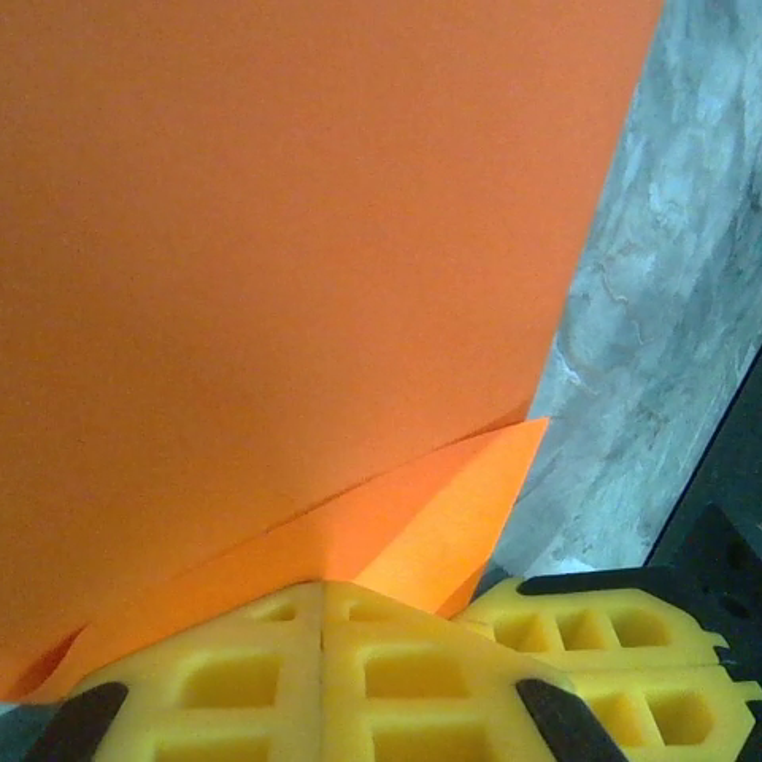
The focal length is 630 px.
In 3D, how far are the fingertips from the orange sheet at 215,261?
Around 2.4 inches, I'd say.

